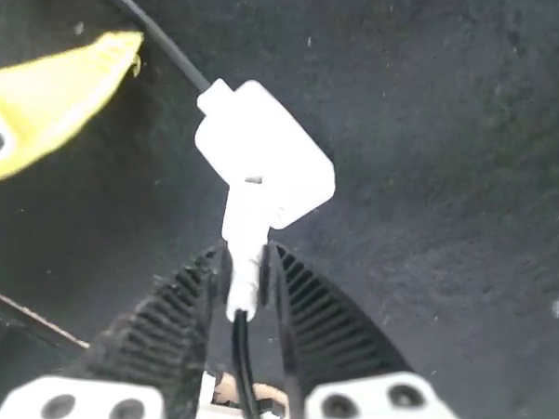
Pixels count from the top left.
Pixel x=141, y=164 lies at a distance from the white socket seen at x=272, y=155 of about 5.9cm.
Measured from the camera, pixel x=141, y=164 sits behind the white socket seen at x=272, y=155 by 2.5cm.
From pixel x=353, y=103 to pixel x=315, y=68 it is 1.9cm.
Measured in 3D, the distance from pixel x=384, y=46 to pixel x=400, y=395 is 10.8cm.
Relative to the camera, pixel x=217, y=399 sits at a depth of 25.5cm.
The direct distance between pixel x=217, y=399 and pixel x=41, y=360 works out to 10.2cm.
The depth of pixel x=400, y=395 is 7.9cm.
